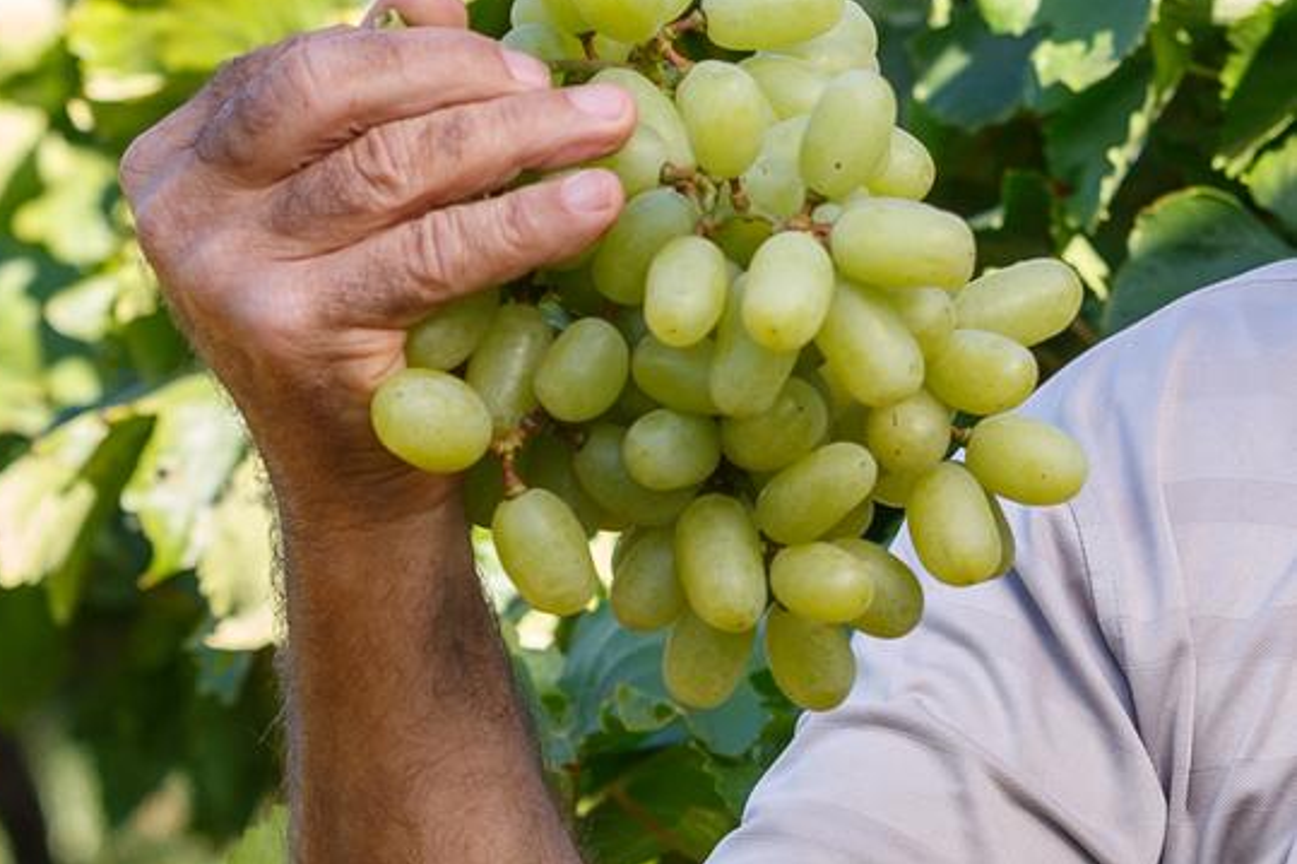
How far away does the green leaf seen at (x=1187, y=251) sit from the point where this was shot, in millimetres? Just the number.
1515
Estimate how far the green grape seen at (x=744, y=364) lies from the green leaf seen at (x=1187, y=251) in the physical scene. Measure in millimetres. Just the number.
511
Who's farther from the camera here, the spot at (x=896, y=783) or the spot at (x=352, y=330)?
spot at (x=896, y=783)
